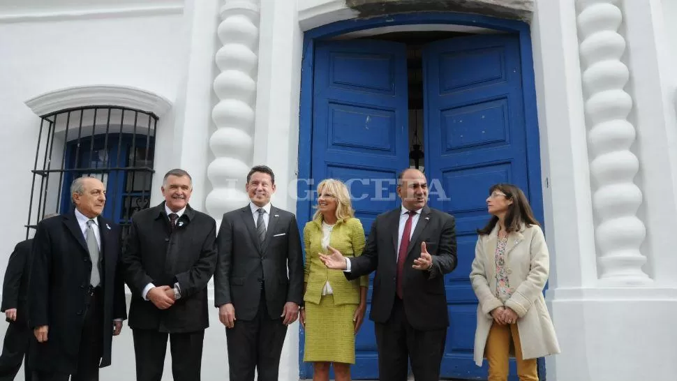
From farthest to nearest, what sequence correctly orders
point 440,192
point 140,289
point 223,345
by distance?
point 440,192
point 223,345
point 140,289

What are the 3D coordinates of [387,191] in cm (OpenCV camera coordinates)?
(46, 1, 515)

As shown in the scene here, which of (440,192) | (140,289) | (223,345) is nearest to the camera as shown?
(140,289)

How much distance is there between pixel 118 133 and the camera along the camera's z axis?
5375 mm

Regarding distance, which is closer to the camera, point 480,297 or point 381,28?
point 480,297

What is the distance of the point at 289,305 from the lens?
3.14m

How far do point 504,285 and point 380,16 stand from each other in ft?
9.84

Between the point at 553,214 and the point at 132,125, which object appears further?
the point at 132,125

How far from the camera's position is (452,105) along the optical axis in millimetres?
5246

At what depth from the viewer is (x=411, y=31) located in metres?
5.70

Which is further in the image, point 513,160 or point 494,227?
point 513,160

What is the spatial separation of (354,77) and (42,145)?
305cm

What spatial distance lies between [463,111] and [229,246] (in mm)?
2890

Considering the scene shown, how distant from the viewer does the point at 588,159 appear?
14.0 feet

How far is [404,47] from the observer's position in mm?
5547

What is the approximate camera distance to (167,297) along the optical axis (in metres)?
2.97

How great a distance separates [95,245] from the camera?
3.18 m

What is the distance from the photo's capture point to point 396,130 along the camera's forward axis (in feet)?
17.4

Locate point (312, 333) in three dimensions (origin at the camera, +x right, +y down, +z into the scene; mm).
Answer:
(-151, 826, 3209)

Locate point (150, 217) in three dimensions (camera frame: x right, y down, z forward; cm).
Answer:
(-109, 16, 322)

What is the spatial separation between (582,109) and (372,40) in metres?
2.11

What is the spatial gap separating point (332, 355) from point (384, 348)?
0.30 meters

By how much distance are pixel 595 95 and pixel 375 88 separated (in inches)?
77.5
